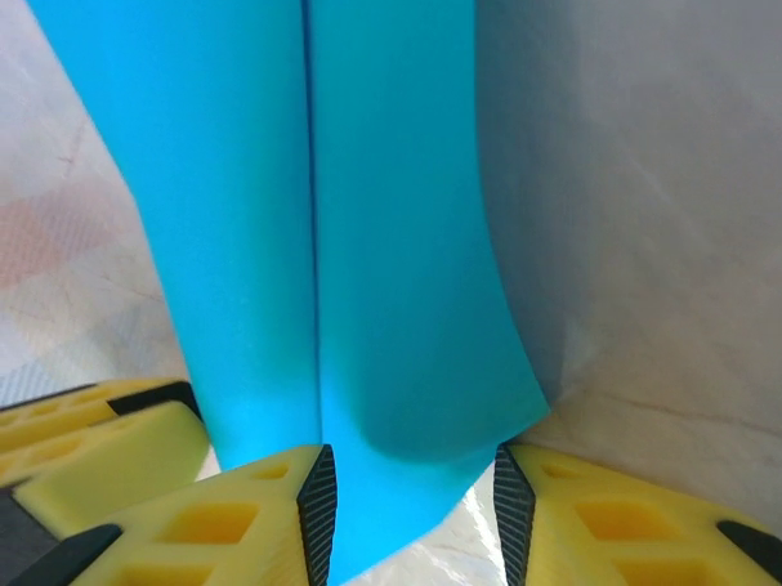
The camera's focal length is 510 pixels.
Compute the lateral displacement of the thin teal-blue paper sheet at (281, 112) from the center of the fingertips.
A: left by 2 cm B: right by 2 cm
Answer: A
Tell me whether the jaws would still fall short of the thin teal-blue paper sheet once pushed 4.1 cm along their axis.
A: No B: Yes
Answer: A
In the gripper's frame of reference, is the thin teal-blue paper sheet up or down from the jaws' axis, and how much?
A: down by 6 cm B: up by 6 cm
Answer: B
